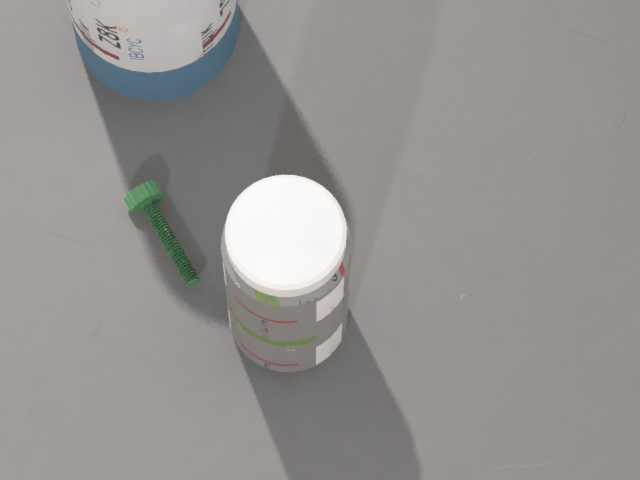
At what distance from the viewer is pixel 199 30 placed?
3.950 ft

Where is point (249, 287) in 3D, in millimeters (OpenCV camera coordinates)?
(-33, 22, 1109)

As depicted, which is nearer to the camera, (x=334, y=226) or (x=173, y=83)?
(x=334, y=226)

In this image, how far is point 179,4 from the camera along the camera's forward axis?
1163 mm

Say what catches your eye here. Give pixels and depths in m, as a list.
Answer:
- jar [287,272]: 1.093 m

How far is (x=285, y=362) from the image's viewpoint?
120.1 cm

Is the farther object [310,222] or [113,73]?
[113,73]

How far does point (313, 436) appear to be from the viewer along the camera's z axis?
1214mm

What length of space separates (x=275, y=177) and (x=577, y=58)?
0.243 metres

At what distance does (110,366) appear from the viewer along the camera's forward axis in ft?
4.018

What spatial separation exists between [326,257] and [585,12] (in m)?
0.271

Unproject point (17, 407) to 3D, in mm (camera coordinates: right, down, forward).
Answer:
(-154, 85, 1218)

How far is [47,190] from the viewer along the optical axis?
125.5 centimetres

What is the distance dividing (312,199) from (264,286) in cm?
4.7

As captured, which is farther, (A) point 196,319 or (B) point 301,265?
(A) point 196,319

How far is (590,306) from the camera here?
123.6 centimetres

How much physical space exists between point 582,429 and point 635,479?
36mm

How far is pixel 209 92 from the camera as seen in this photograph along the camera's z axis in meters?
1.273
